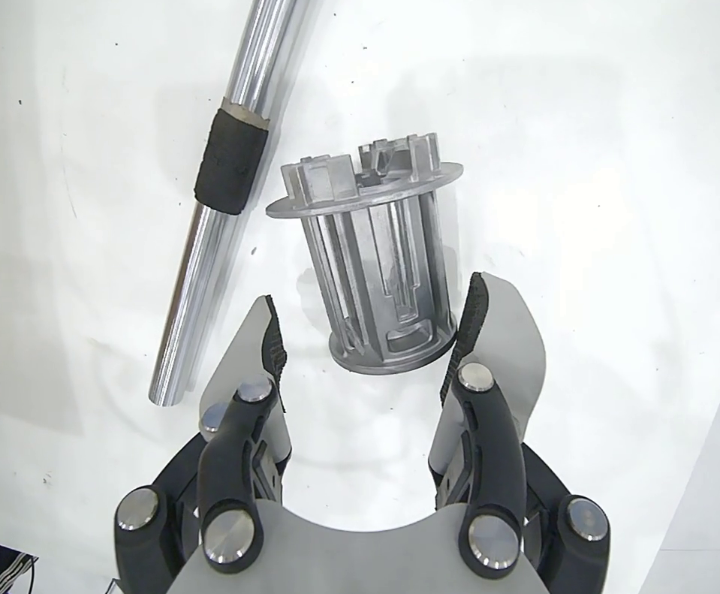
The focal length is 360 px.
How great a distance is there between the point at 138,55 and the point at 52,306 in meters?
0.13

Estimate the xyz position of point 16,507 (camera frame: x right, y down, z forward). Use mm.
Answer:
(-253, 155, 255)

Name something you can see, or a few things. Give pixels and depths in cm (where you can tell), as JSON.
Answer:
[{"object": "ribbed metal casting", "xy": [381, 260]}, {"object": "chrome rod", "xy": [231, 155], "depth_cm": 12.4}, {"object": "white desk", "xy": [591, 132]}]

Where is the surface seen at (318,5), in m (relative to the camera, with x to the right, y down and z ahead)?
(-0.015, -0.098, 0.118)

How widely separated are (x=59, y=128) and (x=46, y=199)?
0.03 meters

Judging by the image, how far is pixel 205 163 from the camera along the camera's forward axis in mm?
127

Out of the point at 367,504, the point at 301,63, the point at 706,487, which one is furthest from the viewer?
the point at 706,487

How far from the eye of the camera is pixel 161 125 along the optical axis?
0.471ft

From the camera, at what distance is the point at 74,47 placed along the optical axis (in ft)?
0.45

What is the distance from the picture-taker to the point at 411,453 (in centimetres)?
17.3

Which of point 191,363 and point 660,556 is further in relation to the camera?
point 660,556

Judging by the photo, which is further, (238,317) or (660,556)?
(660,556)

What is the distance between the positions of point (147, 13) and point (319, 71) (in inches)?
2.74

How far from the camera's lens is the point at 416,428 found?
0.553 ft

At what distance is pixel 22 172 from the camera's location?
16.1cm

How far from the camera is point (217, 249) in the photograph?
0.14 metres

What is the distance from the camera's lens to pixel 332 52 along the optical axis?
123 millimetres

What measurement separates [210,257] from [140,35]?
0.09 m
